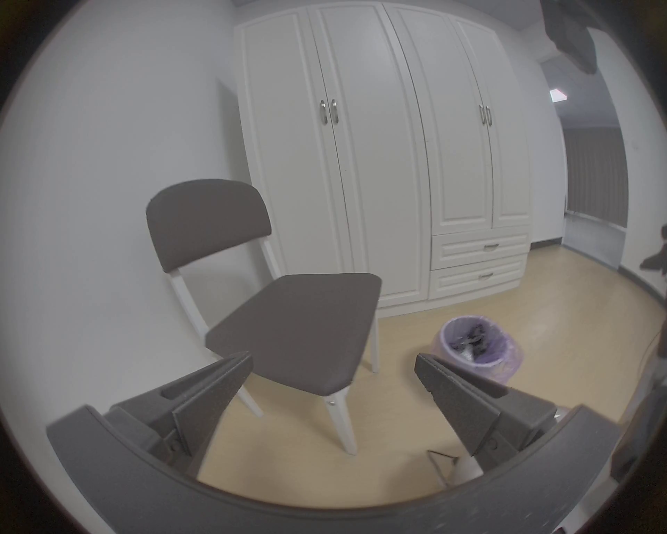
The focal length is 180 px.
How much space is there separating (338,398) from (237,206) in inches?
21.37

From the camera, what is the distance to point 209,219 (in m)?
0.393

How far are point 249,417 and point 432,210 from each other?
1176mm

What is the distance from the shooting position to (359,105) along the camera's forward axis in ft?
1.946

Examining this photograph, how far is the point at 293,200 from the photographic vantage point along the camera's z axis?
2.465ft

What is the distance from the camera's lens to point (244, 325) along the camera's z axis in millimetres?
379

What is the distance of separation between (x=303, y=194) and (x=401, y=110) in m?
0.576

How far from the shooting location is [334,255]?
2.787ft

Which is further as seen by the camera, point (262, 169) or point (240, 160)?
point (240, 160)

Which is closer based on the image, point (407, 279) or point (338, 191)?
point (338, 191)

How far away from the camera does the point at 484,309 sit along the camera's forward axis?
0.854 metres

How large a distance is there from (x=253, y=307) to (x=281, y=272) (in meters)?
0.439

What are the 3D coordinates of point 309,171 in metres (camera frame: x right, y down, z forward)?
(-0.103, -0.411, 0.705)

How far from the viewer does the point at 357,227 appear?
797 millimetres

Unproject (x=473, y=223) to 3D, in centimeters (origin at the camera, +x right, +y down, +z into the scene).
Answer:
(72.5, -23.4, 77.5)

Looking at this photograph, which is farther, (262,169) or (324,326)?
(262,169)

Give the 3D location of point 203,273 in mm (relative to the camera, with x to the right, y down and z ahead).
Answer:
(-543, 19, 649)

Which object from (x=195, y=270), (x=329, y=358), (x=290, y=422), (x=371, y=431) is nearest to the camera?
(x=329, y=358)

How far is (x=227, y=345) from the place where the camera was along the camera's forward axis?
0.324m

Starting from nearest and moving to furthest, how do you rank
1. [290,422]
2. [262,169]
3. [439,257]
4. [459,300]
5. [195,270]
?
[290,422], [195,270], [262,169], [439,257], [459,300]

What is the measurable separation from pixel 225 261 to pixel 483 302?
4.868 ft

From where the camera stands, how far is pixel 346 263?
2.835 feet

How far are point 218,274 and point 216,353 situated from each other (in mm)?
519
